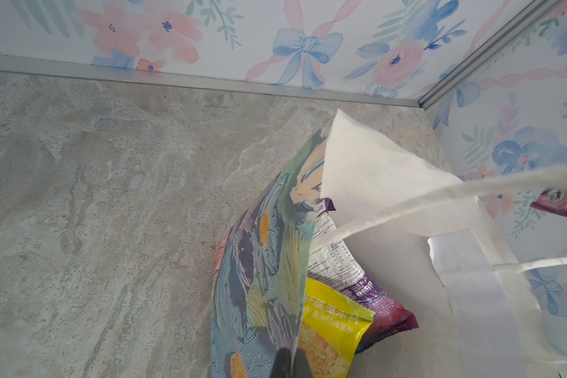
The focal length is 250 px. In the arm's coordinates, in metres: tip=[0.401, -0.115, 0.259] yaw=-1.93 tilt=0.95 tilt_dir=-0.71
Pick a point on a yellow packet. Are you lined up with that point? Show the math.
Yellow packet: at (335, 320)
Spot straight below the gripper: (243, 352)
Error right in the image ≈ 0.072 m
Error up in the image ≈ 0.018 m
Image right, in the arm's axes = (cos(yaw), sin(yaw)) = (cos(-1.93), sin(-1.93)) = (-0.352, -0.936)
Image up, in the arm's axes = (-sin(yaw), cos(yaw)) = (0.936, -0.352)
Move = error right · image right + error up · image up = 0.072 · (-0.352, -0.936) + 0.018 · (0.936, -0.352) = (-0.008, -0.074) m
New position = tip + move = (0.401, -0.115) + (-0.008, -0.074) = (0.393, -0.189) m
Length of the move = √((-0.008)² + (-0.074)²) = 0.074 m
Lined up (within 0.02 m)? 0.074 ≥ 0.02, so no
